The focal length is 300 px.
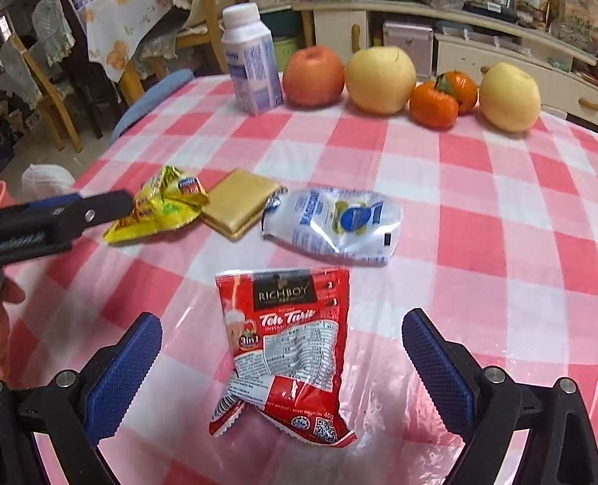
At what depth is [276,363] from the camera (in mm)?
132

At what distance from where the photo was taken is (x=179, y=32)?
1.047m

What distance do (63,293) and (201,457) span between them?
18.9cm

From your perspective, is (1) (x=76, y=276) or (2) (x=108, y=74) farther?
(2) (x=108, y=74)

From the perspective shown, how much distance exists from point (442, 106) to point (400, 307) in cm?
21.2

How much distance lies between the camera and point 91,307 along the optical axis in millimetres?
193

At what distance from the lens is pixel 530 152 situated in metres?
0.244

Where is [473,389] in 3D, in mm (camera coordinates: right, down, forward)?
(48, 40, 64)

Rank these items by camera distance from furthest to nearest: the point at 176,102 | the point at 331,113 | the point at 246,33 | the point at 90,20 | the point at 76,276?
the point at 90,20
the point at 176,102
the point at 331,113
the point at 246,33
the point at 76,276

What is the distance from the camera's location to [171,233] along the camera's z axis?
23.1cm

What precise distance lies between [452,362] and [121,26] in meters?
1.497

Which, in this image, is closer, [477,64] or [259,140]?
[259,140]

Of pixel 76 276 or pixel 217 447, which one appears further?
pixel 76 276

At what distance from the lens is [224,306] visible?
16.7 cm

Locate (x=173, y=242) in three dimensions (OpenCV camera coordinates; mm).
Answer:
(-100, 1, 226)

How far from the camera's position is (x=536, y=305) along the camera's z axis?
0.152 metres

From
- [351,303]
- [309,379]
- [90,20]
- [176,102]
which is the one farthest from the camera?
[90,20]

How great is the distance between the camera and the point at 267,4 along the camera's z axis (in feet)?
3.685

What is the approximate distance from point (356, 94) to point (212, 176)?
6.96 inches

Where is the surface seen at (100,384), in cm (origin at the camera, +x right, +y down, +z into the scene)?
(-5.4, 4.0, 6.2)

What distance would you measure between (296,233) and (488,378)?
146mm

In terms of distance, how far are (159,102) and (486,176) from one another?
479mm

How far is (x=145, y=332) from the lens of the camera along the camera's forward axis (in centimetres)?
9.3
